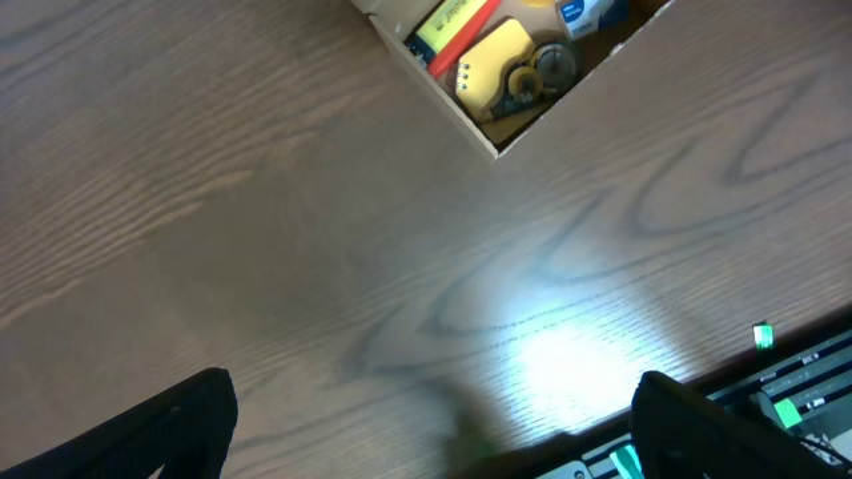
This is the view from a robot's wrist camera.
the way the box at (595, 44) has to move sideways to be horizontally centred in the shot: left.
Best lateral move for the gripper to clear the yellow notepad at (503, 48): left.
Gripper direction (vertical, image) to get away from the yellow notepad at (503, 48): down.
